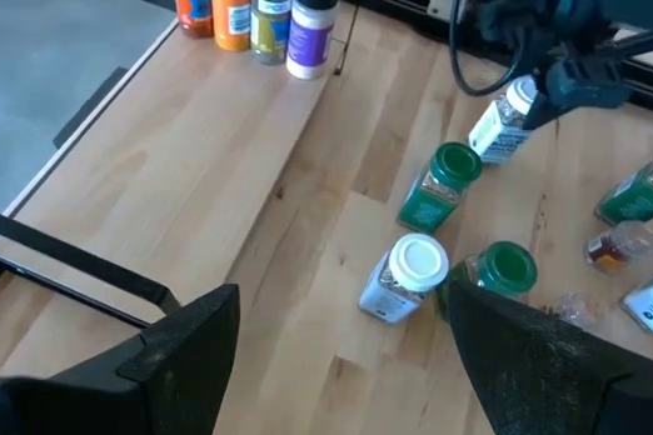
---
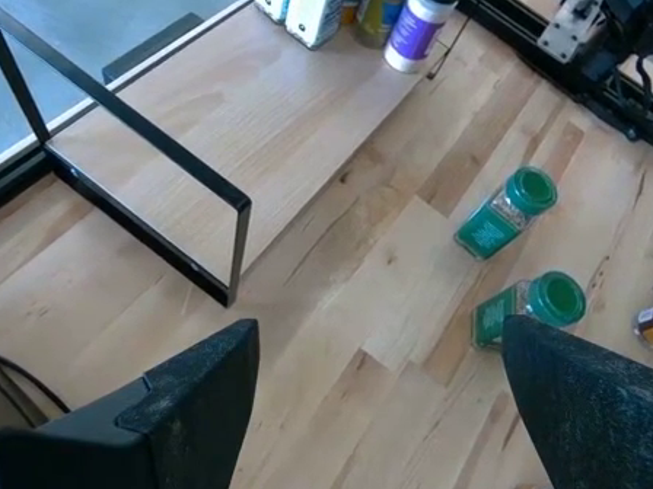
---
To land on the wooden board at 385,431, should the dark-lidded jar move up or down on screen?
down
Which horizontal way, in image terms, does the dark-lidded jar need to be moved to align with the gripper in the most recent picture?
left
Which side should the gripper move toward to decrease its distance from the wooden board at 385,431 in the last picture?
right
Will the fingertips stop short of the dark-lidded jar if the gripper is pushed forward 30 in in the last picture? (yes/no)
No.
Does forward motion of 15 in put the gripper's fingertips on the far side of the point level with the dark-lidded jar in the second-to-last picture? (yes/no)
Yes.
